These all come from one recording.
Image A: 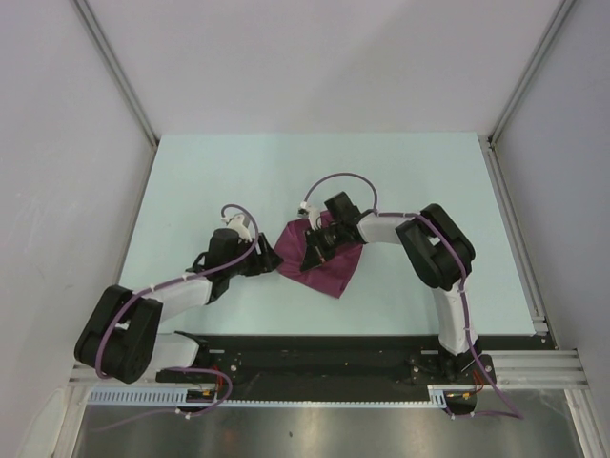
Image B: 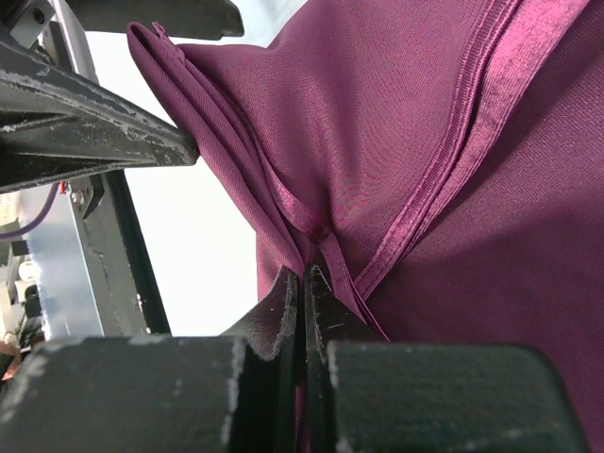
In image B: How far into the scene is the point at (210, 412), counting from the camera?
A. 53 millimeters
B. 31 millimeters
B
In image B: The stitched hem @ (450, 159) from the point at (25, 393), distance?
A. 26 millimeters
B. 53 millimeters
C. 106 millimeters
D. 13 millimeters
C
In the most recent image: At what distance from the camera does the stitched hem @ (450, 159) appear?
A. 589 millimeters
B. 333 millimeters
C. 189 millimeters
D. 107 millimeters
D
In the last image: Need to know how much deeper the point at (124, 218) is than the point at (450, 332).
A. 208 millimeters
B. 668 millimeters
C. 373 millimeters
A
